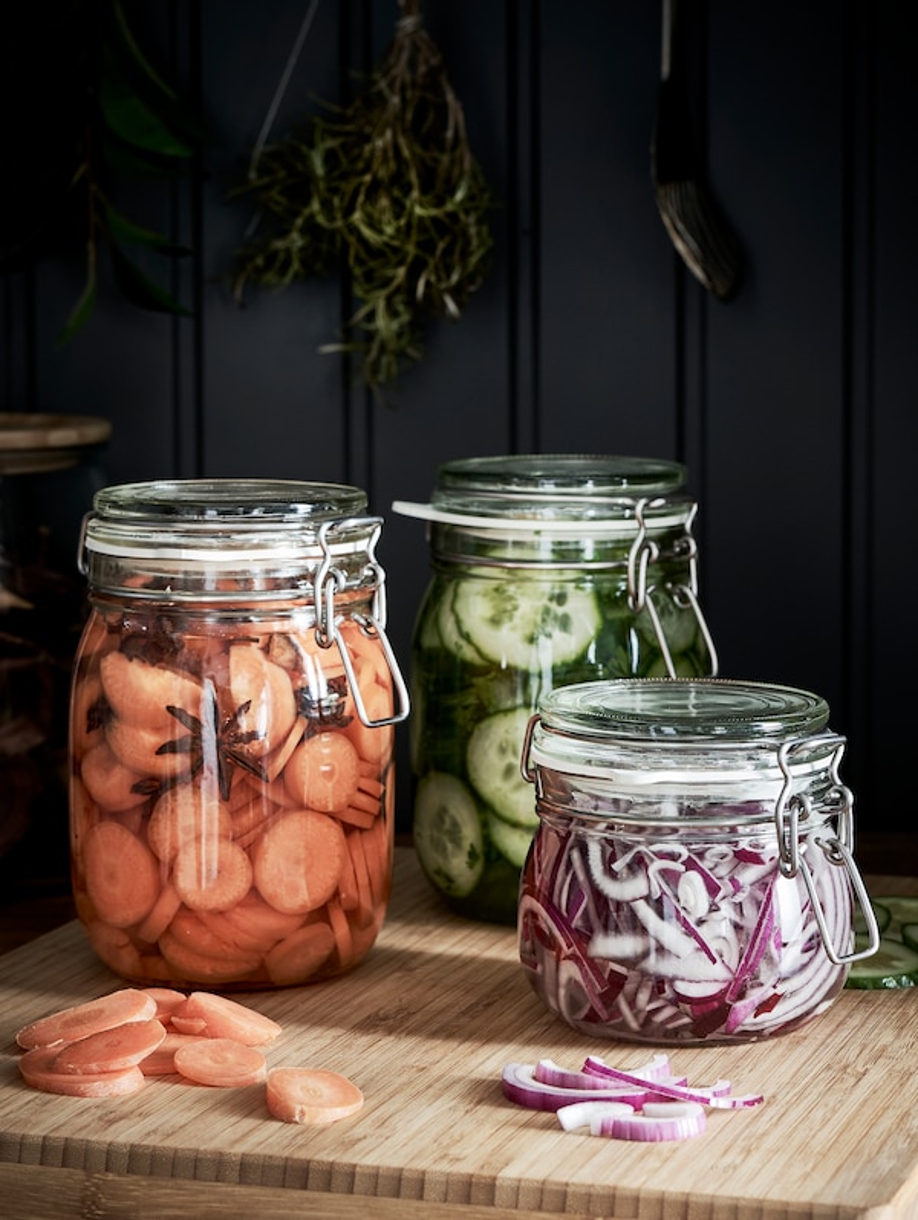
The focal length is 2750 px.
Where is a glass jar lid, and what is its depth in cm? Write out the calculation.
Position in the image: (680, 733)
Endpoints: (530, 733), (842, 739)
Apparent span = sqrt((842 - 530)**2 + (739 - 733)**2) = 312 px
Physical span ~ 9.8 cm
Distance from the camera = focal length * physical span / apparent span = 2750 * 9.8 / 312 = 86.4 cm
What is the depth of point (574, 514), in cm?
96.8
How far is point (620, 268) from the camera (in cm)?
117.0
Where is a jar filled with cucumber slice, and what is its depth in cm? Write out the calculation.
Position in the image: (531, 638)
Endpoints: (435, 885), (609, 459)
Apparent span = sqrt((609 - 435)**2 + (885 - 459)**2) = 460 px
Physical span ~ 16.4 cm
Distance from the camera = focal length * physical span / apparent span = 2750 * 16.4 / 460 = 98.0 cm
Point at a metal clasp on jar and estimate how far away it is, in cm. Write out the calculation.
Position in the image: (830, 846)
Endpoints: (796, 742), (851, 959)
Apparent span = sqrt((851 - 796)**2 + (959 - 742)**2) = 224 px
Physical span ~ 6.9 cm
Distance from the camera = focal length * physical span / apparent span = 2750 * 6.9 / 224 = 84.7 cm
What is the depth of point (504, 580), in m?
0.98
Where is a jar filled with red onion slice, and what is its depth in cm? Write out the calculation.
Position in the image: (689, 859)
Endpoints: (661, 679), (716, 1040)
Apparent span = sqrt((716 - 661)**2 + (1040 - 679)**2) = 365 px
Physical span ~ 11.3 cm
Distance from the camera = focal length * physical span / apparent span = 2750 * 11.3 / 365 = 85.1 cm
